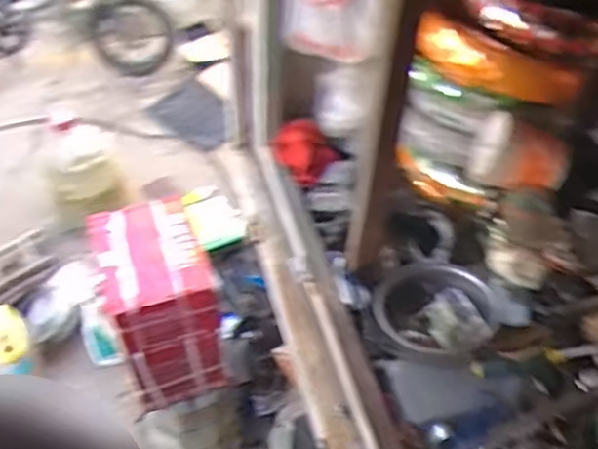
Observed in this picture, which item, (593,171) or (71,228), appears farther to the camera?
(71,228)

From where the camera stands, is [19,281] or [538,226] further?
[19,281]

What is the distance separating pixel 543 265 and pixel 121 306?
76.6 cm

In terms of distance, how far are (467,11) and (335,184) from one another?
0.38m

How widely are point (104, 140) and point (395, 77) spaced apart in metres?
1.34

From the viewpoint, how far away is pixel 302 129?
1.31 m

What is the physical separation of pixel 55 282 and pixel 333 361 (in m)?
0.96

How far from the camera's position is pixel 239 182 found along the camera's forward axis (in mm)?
1479

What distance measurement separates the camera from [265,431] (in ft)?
5.57

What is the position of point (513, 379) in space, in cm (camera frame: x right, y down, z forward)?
(32.4, 23.4, 103.9)

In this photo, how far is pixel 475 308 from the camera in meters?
1.10

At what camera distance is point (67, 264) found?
183.5 centimetres

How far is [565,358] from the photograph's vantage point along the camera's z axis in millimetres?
1017

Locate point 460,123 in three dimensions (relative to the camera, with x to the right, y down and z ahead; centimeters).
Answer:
(28.1, -17.5, 119.9)

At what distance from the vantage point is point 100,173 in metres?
1.93

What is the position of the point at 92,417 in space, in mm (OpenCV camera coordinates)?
(-512, 478, 1766)

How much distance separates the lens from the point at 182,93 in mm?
2239

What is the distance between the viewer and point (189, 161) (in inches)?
93.50

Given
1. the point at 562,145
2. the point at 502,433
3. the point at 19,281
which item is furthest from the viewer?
the point at 19,281

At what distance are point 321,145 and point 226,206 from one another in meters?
0.83

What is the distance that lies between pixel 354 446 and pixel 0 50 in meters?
1.73

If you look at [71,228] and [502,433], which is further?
[71,228]

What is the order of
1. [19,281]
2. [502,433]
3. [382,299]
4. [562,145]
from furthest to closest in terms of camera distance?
[19,281], [562,145], [382,299], [502,433]
